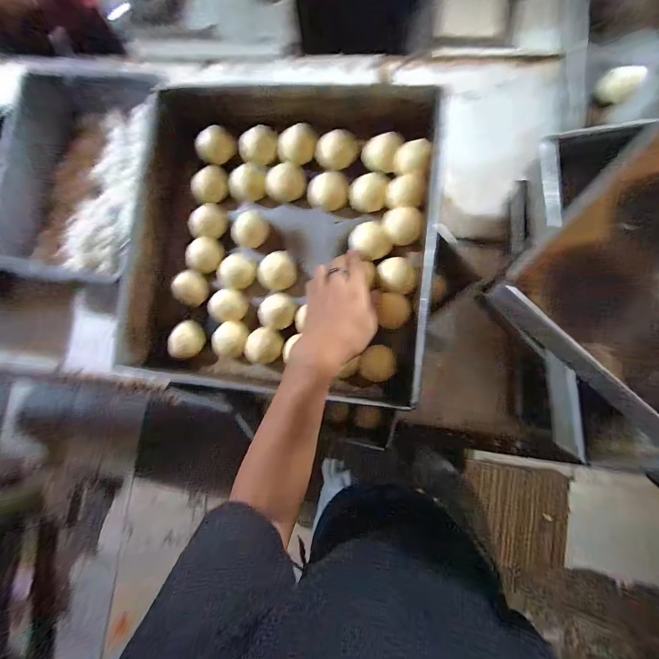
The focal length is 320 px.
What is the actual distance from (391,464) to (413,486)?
5.2 centimetres

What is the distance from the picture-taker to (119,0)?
1.68m

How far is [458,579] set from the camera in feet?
1.68

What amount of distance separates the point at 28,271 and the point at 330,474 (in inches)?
31.81

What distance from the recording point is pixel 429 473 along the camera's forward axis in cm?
57.7

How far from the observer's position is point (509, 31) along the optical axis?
1.70m

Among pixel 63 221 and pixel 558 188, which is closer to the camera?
pixel 558 188

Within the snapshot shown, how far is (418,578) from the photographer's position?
0.51 meters

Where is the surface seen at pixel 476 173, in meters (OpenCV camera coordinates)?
(0.291, -0.310, 0.628)

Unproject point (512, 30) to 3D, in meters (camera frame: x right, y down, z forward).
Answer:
(0.984, -1.604, 1.699)

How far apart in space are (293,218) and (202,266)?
15.6cm

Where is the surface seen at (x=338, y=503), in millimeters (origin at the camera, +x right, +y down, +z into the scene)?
(16, 295, 537)

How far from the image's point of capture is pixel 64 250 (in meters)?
0.65

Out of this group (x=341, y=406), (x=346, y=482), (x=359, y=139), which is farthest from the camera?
(x=341, y=406)

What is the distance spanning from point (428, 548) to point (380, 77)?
2.908 ft

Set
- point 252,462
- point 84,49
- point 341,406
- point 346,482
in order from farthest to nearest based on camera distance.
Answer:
point 84,49
point 341,406
point 346,482
point 252,462

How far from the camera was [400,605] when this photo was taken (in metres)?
0.48

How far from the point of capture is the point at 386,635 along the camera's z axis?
458 millimetres

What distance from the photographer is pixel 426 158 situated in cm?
42.3

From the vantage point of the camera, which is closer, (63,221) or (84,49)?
(63,221)

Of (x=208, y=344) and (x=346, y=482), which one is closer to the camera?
(x=208, y=344)

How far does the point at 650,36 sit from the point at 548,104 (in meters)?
0.35

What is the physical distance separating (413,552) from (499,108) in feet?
2.64
